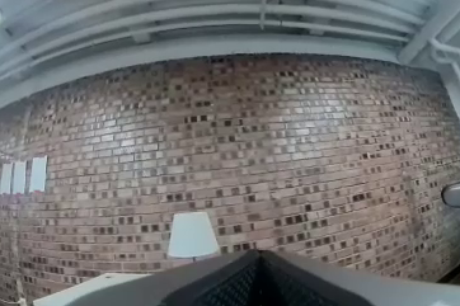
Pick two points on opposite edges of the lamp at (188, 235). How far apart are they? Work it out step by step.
Real size ~ 17.6 cm
Opposite edges: (170, 235), (214, 235)
Size in pixels = 214 - 170 = 44 px
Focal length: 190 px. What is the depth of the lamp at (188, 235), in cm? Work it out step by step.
Depth = focal length * real size / size in pixels = 190 * 17.6 / 44 = 76.0 cm
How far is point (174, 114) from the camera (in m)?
1.328
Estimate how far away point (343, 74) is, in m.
1.639
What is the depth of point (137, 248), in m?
1.054
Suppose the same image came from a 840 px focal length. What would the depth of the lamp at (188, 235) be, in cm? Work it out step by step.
Depth = focal length * real size / size in pixels = 840 * 17.6 / 44 = 336.0 cm
